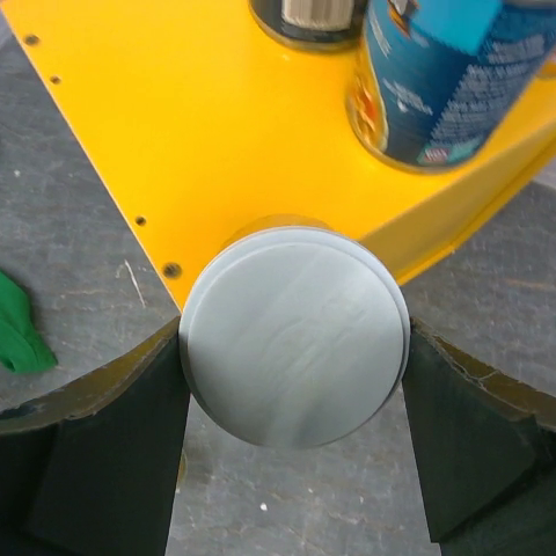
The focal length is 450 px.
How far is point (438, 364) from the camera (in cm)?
10.6
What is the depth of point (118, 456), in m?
0.08
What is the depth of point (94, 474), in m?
0.07
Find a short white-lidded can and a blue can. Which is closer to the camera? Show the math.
Short white-lidded can: pixel (294, 335), depth ~ 12.7 cm
Blue can: pixel (453, 80), depth ~ 18.0 cm
Depths: 12.7 < 18.0
Closer: short white-lidded can
